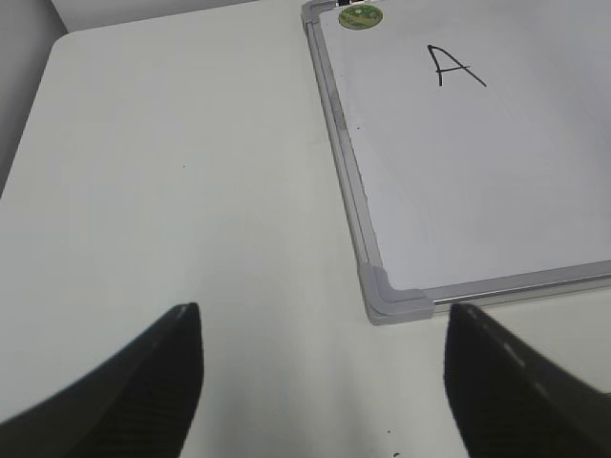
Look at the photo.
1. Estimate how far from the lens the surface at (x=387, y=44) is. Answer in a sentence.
The photo places the surface at (x=387, y=44) at a depth of 55.5 centimetres.
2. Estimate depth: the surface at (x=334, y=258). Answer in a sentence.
The camera sees the surface at (x=334, y=258) at a depth of 40.0 centimetres.
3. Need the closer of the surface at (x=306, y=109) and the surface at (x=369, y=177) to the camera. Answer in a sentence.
Out of the surface at (x=306, y=109) and the surface at (x=369, y=177), closest to the camera is the surface at (x=369, y=177).
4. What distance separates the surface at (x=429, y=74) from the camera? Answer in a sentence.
The photo places the surface at (x=429, y=74) at a depth of 51.5 centimetres.
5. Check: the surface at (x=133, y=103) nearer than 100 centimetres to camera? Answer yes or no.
Yes
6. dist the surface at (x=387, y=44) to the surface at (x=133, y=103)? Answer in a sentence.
The direct distance between the surface at (x=387, y=44) and the surface at (x=133, y=103) works out to 30.6 centimetres.
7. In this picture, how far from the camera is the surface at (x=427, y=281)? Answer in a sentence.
The photo places the surface at (x=427, y=281) at a depth of 37.0 centimetres.
